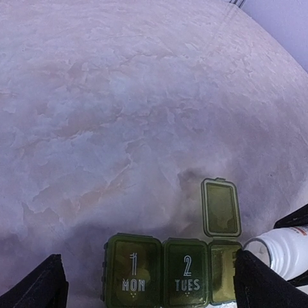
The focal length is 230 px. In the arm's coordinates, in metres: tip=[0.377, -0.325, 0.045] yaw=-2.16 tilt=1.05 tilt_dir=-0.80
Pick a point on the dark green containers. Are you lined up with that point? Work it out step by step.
Dark green containers: pixel (162, 273)
Where the gripper would land if lowered vertically: (141, 268)
Gap right in the image ≈ 0.012 m
Gap up in the image ≈ -0.003 m
Image right, in the arm's axes = (cos(yaw), sin(yaw)) = (cos(-2.16), sin(-2.16)) = (-0.556, -0.831)
Image up, in the arm's axes = (-sin(yaw), cos(yaw)) = (0.831, -0.556)
Move = gap right × image right + gap up × image up = 0.012 × (-0.556, -0.831) + (-0.003) × (0.831, -0.556) = (-0.009, -0.008) m
Target = tip + move = (0.377, -0.325) + (-0.009, -0.008) = (0.368, -0.333) m
Distance to move = √((-0.009)² + (-0.008)²) = 0.012 m
Lined up (within 0.02 m)? 0.012 < 0.02, so yes
